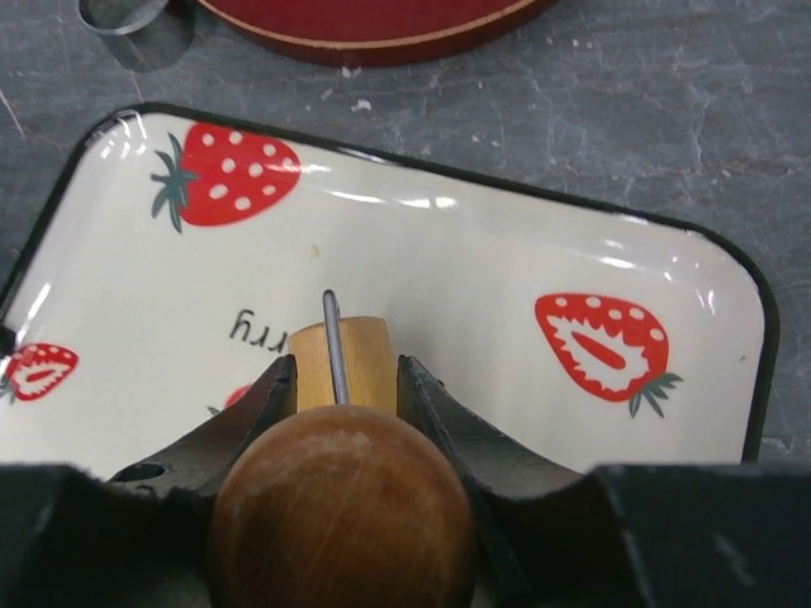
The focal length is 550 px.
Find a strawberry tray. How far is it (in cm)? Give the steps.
Location: (586, 316)
Edges: (11, 280), (774, 348)
Apparent size = sqrt((774 - 11)**2 + (348 - 280)**2) = 766 px
Real size ~ 36.9 cm
Depth = focal length * real size / apparent size = 550 * 36.9 / 766 = 26.5 cm
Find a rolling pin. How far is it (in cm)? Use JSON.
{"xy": [342, 531], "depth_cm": 6.8}
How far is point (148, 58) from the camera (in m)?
0.32
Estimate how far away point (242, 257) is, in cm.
28.3
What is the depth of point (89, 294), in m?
0.29
